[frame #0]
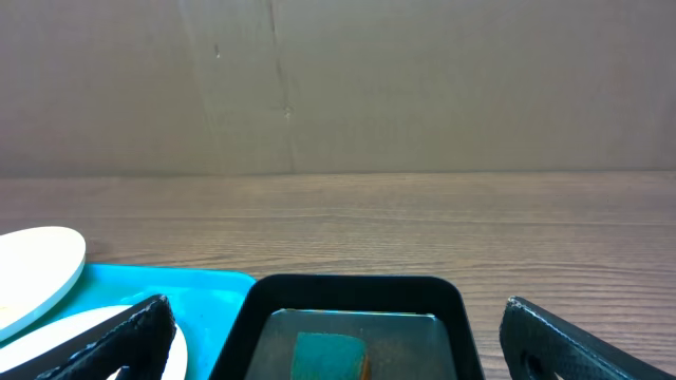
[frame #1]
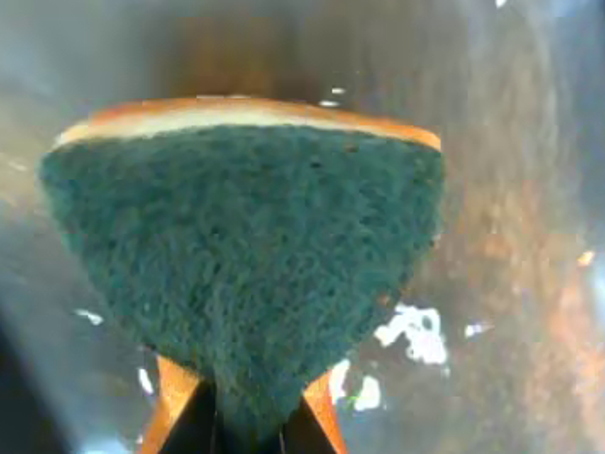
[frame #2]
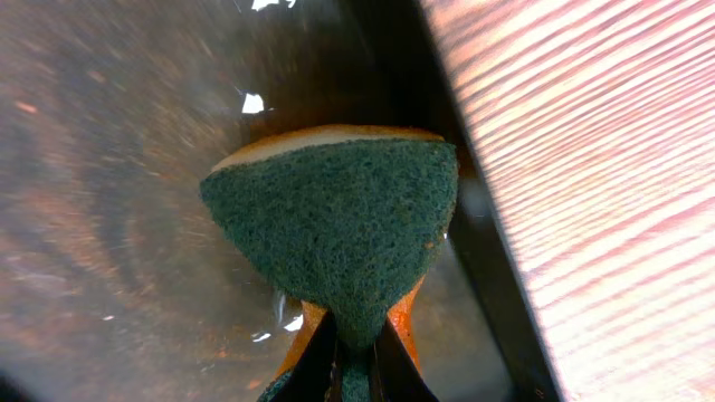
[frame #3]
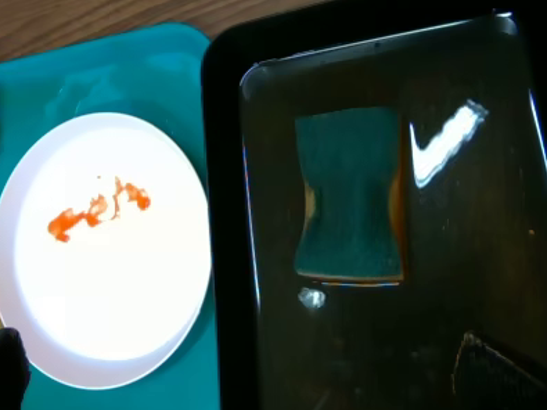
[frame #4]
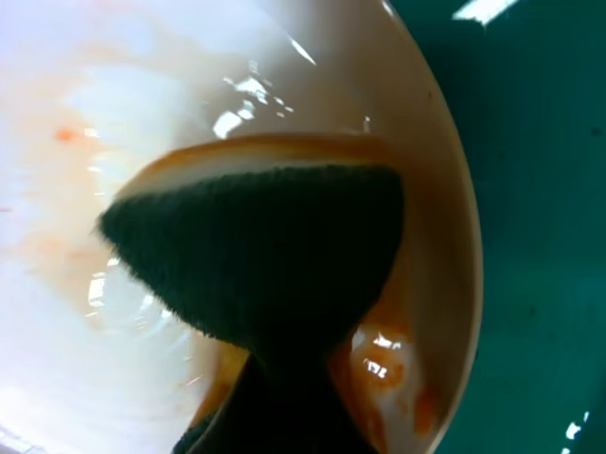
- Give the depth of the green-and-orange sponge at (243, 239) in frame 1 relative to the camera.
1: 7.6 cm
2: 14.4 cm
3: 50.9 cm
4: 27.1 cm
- 1
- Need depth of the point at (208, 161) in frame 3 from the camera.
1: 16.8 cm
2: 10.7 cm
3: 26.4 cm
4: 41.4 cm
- 3
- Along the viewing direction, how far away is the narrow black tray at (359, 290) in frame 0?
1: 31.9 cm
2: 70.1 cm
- 1
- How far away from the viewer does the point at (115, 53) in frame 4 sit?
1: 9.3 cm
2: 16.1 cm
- 1
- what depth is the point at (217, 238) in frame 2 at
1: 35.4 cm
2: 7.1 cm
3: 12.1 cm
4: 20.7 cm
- 3
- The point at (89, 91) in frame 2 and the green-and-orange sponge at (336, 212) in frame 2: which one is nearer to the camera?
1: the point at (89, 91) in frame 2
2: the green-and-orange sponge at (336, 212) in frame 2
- 2
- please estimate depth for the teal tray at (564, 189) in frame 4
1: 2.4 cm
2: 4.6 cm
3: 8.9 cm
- 3
